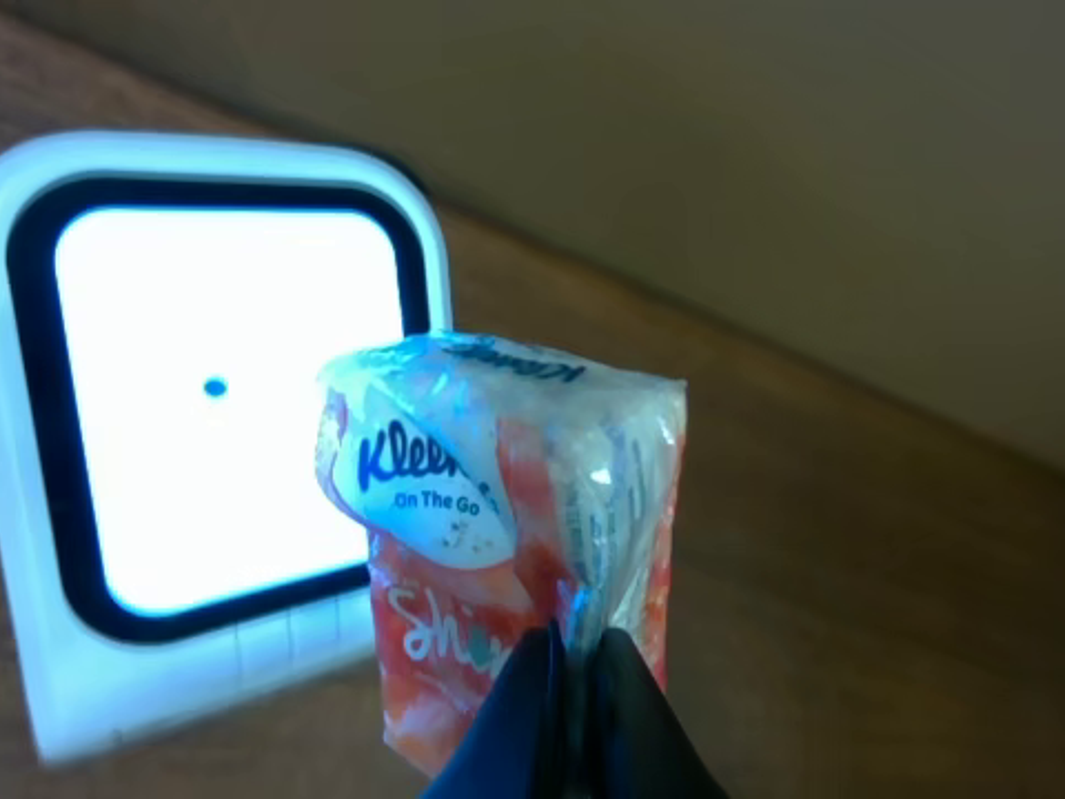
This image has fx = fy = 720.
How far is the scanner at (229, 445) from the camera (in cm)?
14.1
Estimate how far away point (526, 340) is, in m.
0.275
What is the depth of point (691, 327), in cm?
32.6
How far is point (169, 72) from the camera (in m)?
0.222
